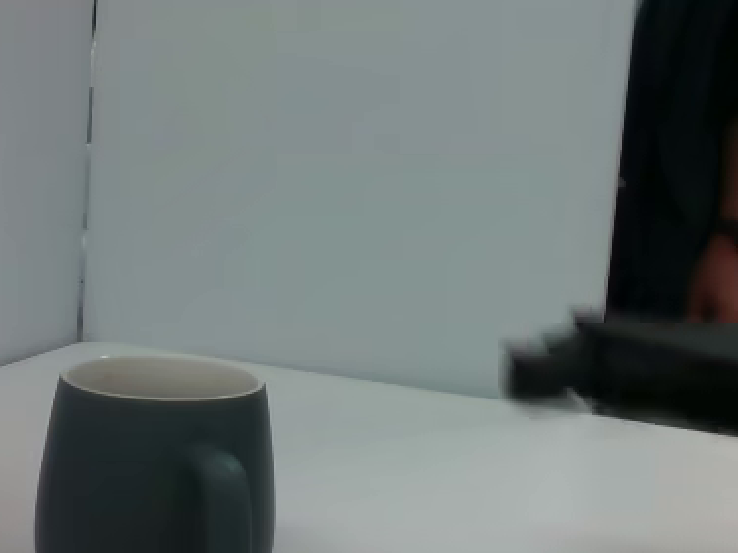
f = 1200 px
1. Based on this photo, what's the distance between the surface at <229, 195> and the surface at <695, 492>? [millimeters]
About 400 mm
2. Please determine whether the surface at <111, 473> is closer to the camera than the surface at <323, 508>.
Yes
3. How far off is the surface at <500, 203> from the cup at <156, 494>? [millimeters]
About 461 mm
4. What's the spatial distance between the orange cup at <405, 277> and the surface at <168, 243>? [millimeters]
The camera can't see the orange cup from here.
